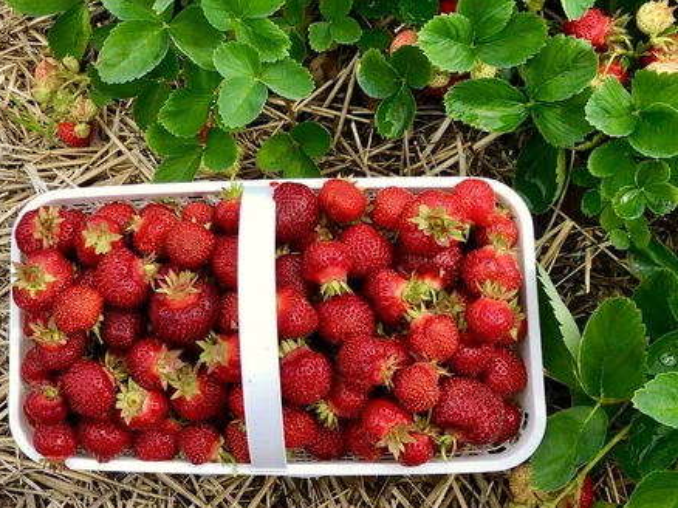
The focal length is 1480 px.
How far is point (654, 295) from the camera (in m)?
0.922
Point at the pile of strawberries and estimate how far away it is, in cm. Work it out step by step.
Location: (338, 324)
Endpoints: (27, 333), (523, 319)
Size in the image = √((523 − 27)² + (333 − 319)²) = 496 px
Real size ≈ 29.4 cm
Depth = focal length × real size ÷ size in the image = 1480 × 29.4 ÷ 496 = 87.7 cm
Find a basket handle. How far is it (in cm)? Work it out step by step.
Location: (260, 330)
Endpoints: (254, 188), (267, 473)
Size in the image = √((267 − 254)² + (473 − 188)²) = 285 px
Real size ≈ 15.5 cm
Depth = focal length × real size ÷ size in the image = 1480 × 15.5 ÷ 285 = 80.5 cm
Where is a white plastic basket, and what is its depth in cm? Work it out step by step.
Location: (268, 344)
Endpoints: (13, 302), (542, 377)
Size in the image = √((542 − 13)² + (377 − 302)²) = 534 px
Real size ≈ 29.8 cm
Depth = focal length × real size ÷ size in the image = 1480 × 29.8 ÷ 534 = 82.6 cm
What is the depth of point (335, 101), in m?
1.031
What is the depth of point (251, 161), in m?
1.018
